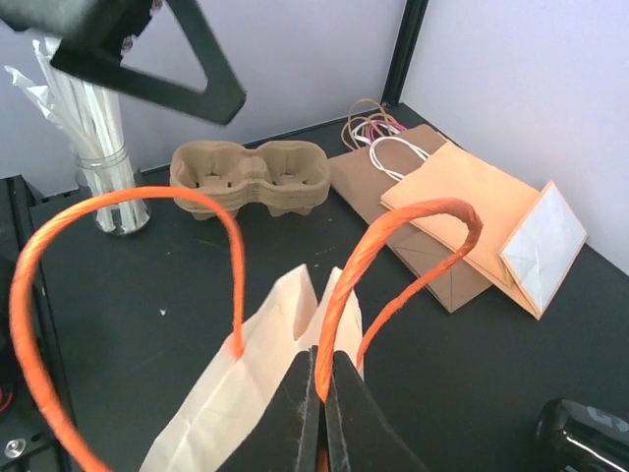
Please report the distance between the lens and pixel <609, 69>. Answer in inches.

20.3 in

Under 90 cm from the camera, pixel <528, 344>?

Yes

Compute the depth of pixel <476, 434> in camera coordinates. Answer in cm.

39.7 cm

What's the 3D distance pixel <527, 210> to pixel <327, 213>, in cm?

30.2 cm

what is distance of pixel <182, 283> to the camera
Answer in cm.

47.9 cm

